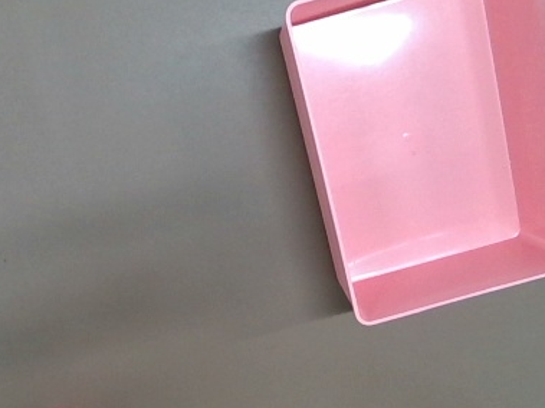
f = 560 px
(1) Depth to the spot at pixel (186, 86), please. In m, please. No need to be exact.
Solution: About 0.60 m.
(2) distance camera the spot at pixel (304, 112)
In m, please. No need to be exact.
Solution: 0.58 m.
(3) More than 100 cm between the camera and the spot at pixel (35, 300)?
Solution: no
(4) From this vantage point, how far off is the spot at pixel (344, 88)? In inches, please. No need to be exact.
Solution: That's 25 in.
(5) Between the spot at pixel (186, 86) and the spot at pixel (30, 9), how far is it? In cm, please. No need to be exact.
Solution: About 18 cm, straight-line.
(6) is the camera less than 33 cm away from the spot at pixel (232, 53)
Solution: no
